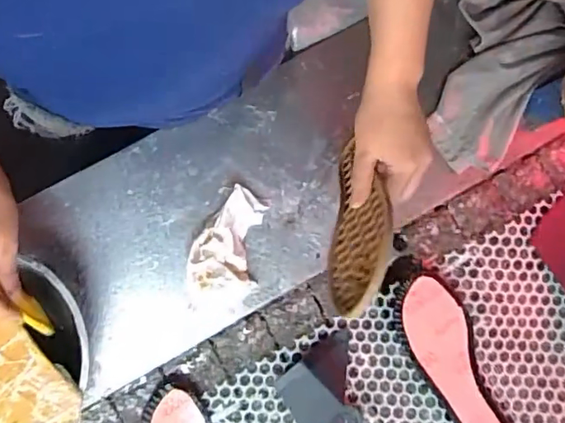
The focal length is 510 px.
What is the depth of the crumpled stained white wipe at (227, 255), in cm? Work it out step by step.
Opposite edges: (237, 183), (216, 311)
Actual span ≈ 14.5 cm
Span in the image = √((237 - 216)² + (311 - 183)²) = 130 px
Distance from the camera = focal length × actual span / span in the image = 510 × 14.5 / 130 = 56.9 cm
